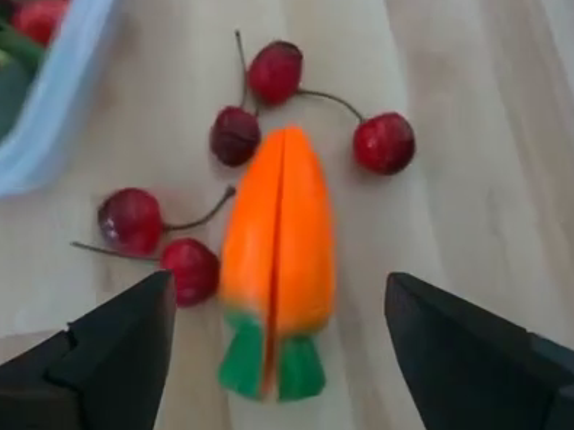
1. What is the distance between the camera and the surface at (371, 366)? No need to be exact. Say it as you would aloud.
One hundred seventy-eight millimetres.
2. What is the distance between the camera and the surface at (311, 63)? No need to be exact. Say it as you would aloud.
One hundred ninety-three millimetres.
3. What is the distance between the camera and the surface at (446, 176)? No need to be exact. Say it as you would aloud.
One hundred ninety-six millimetres.
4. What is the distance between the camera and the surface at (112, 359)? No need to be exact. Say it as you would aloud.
Sixty-five millimetres.
